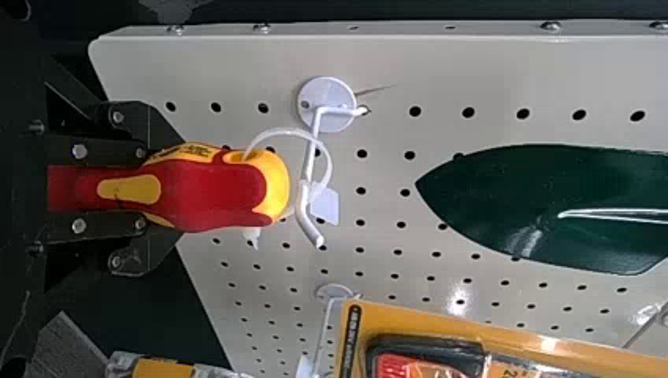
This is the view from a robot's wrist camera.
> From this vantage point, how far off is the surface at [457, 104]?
19 centimetres
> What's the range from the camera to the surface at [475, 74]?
18 centimetres
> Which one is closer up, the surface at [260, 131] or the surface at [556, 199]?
The surface at [556, 199]
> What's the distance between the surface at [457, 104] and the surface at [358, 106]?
5 centimetres
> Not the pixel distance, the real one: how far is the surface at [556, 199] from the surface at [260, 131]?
16 centimetres
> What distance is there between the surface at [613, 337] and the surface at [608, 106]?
24 centimetres
